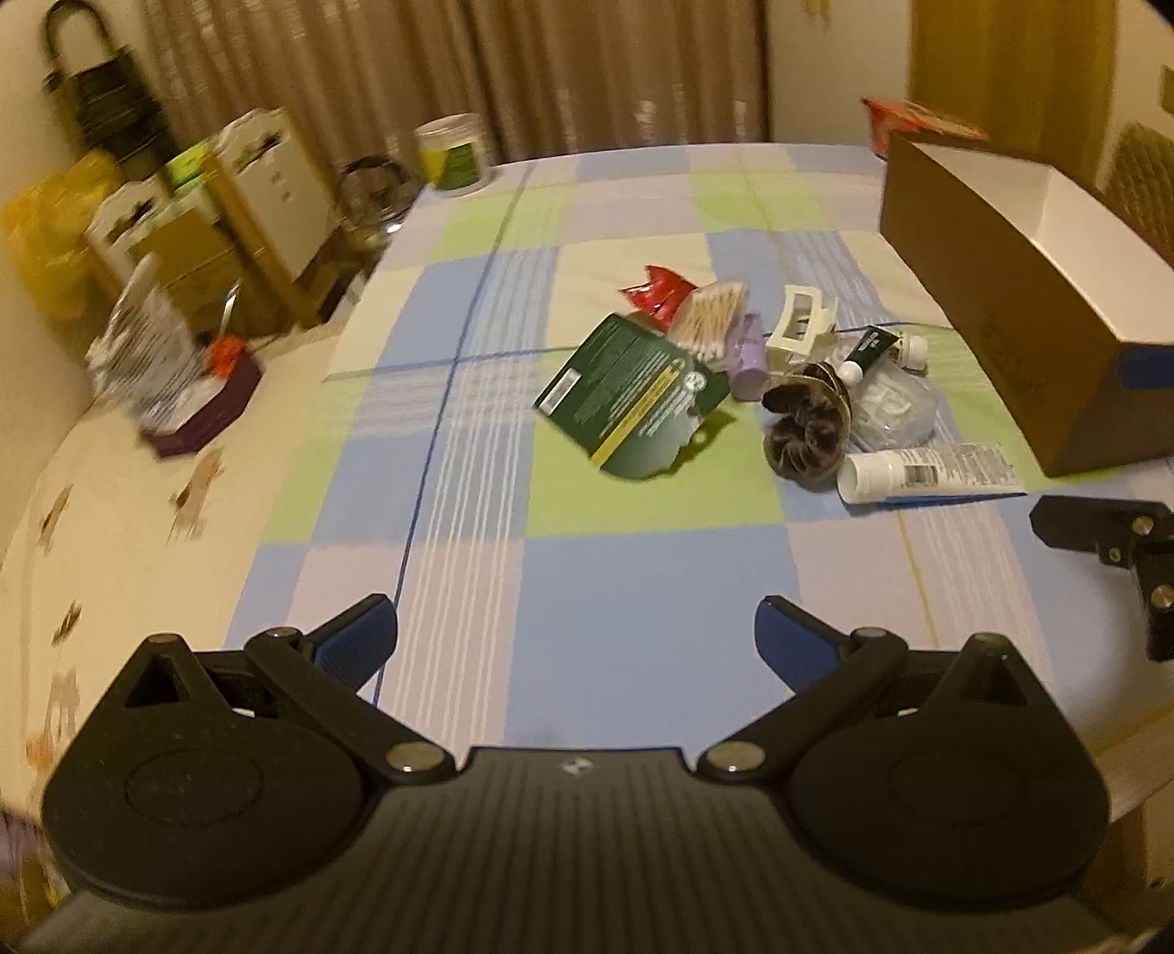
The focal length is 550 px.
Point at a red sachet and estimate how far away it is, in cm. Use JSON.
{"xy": [666, 289], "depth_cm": 40.4}
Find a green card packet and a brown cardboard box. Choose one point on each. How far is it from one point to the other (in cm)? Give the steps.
Green card packet: pixel (629, 395), depth ≈ 33.8 cm
Brown cardboard box: pixel (1009, 220), depth ≈ 25.8 cm
Difference across the image ≈ 29.2 cm
Depth difference = 33.8 − 25.8 = 8.0 cm
Total distance = √(difference across the image² + depth difference²) = √(29.2² + 8.0²) = 30.3 cm
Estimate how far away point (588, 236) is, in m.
0.522
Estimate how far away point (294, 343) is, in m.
1.009
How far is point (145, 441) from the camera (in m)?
0.836
